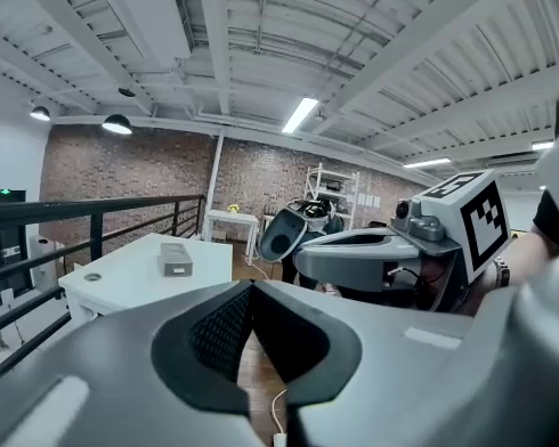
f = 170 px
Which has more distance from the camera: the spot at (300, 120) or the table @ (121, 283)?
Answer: the spot at (300, 120)
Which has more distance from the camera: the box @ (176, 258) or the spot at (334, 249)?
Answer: the box @ (176, 258)
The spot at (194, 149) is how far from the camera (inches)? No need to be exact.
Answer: 123 in
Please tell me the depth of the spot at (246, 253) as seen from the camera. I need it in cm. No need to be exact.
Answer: 301 cm
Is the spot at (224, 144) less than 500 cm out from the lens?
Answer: yes
